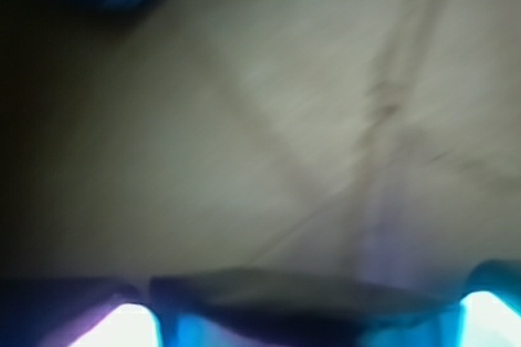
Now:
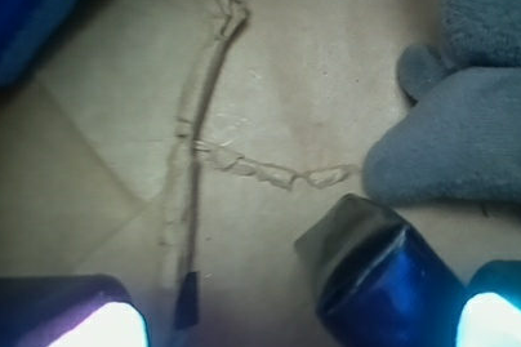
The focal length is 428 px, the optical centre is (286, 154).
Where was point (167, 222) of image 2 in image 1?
[358, 223]
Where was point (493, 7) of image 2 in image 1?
out of view
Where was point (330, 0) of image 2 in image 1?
out of view
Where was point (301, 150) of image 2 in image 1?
out of view
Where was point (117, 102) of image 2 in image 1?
[296, 59]
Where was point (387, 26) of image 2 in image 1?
out of view
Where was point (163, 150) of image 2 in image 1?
[357, 126]
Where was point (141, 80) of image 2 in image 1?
[328, 31]
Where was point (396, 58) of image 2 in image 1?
out of view
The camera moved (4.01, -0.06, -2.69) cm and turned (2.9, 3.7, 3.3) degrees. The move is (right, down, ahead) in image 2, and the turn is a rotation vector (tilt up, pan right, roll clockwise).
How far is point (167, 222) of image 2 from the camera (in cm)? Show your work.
Same point in image 1: (358, 223)
Lens distortion: small
With the camera's turn undone = (358, 223) rotated by (-2.9, -3.7, -3.3) degrees = (335, 241)
Parallax in x = 335 - 167 = 168 px
Pixels from centre = 335 - 286 = 49 px
Depth = (focal length * move right - pixels from centre * move ahead) / parallax = (428 * 4.01 - 49 * (-2.69)) / 168 = (1716.28 - (-131.81)) / 168 = 1848.09 / 168 = 11.0 cm
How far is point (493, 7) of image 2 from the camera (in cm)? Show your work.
Same point in image 1: out of view, so can't triangulate
Depth by eye ~ 8.2 cm
